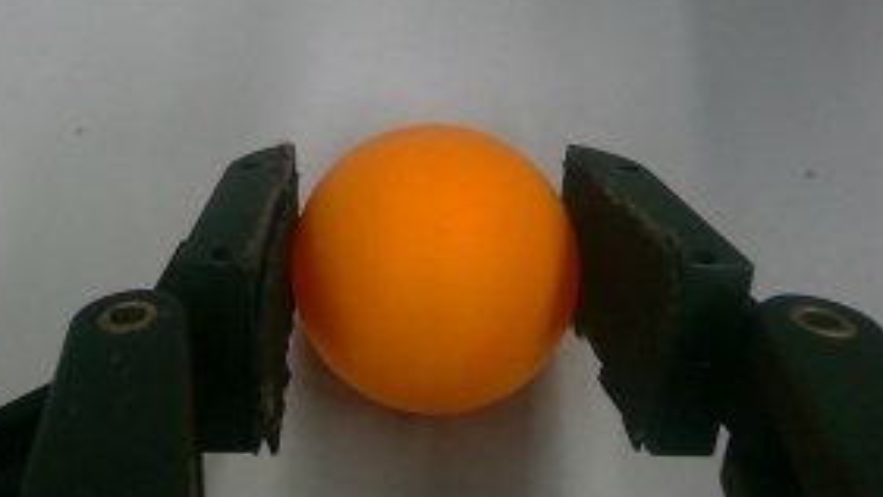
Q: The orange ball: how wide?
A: approx. 3.3 centimeters
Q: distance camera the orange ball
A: approx. 6.9 centimeters
